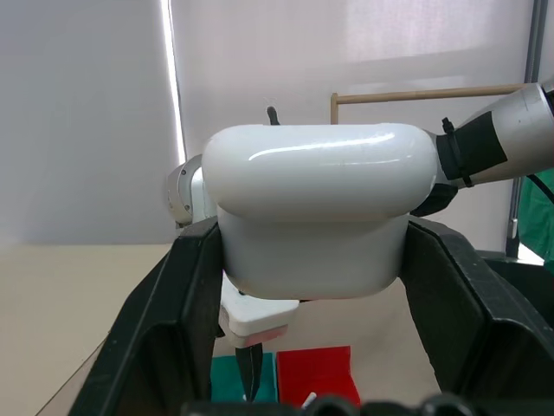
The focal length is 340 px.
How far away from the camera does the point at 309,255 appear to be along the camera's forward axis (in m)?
0.089

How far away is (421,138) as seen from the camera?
7.6 cm

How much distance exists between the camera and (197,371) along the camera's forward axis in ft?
0.221

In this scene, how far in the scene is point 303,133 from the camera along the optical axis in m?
0.076

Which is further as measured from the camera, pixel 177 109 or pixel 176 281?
pixel 177 109

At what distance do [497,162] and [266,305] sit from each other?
0.734 ft

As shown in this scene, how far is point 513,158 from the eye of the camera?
0.272m

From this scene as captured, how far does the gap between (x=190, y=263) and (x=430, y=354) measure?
0.190 feet

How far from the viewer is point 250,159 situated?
7.4cm

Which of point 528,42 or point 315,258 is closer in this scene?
point 315,258

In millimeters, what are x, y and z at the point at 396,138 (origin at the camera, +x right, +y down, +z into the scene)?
(26, -16, 75)

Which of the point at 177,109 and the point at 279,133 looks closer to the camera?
the point at 279,133

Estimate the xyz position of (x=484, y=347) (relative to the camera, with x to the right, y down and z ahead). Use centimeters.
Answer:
(3.7, 2.5, 6.1)

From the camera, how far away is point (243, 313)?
19.8 centimetres

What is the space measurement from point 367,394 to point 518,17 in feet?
3.831

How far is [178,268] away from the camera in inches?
2.78

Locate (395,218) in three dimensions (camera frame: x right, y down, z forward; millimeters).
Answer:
(29, 2, 84)

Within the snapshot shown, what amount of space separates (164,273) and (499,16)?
1.265 metres

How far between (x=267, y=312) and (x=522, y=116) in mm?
246

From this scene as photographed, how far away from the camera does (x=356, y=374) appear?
317 mm
